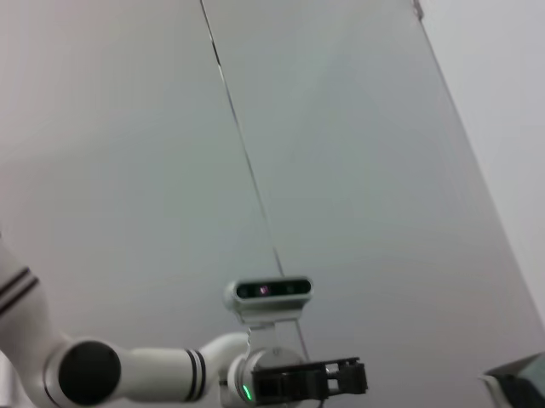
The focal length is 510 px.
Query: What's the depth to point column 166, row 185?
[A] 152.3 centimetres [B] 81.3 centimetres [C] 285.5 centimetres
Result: B
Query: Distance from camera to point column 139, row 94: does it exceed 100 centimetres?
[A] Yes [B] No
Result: B
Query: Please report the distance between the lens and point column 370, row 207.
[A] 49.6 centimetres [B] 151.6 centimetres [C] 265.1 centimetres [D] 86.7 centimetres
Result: D
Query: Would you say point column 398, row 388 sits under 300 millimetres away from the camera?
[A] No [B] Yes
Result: A
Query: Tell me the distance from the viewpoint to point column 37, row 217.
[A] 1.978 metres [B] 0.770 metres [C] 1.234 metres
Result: B
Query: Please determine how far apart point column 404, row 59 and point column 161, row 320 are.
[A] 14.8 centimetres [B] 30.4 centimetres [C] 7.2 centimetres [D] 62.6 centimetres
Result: D
